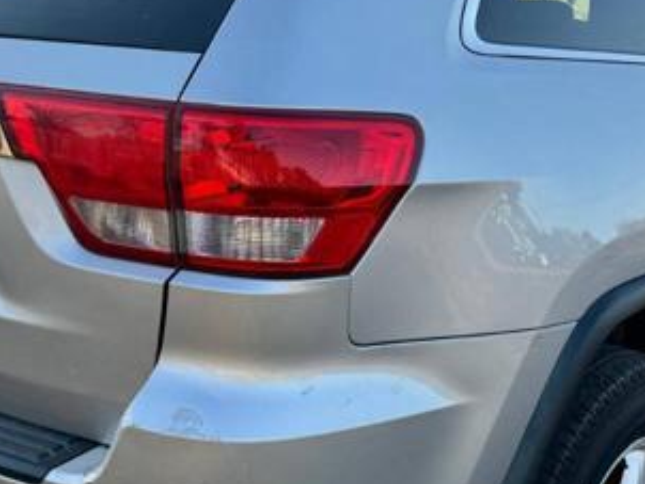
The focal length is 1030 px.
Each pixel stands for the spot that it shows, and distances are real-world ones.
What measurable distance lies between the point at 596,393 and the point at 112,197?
3.30 ft

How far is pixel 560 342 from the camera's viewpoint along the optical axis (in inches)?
70.6

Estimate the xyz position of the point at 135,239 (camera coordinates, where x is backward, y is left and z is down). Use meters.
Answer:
(-1.54, 0.28, 0.00)

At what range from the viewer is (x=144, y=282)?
152cm

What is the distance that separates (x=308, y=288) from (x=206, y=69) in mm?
354

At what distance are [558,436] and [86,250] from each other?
921mm

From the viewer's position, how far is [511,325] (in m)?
1.69

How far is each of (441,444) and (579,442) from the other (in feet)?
1.31

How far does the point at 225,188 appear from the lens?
148 cm

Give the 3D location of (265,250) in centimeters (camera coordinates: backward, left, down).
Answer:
(-149, 8, 1)

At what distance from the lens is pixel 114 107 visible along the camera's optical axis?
1.52 metres

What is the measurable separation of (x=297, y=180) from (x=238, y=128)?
0.11m

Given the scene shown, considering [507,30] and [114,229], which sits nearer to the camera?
[114,229]

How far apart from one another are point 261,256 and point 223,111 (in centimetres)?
21

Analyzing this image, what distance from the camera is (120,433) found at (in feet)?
5.06

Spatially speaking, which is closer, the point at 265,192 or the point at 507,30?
the point at 265,192

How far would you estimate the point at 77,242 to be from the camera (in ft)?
5.17

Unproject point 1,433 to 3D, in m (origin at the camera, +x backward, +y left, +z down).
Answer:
(-1.75, 0.54, 0.33)

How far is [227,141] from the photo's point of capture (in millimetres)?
1476

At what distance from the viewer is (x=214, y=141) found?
1.48 meters
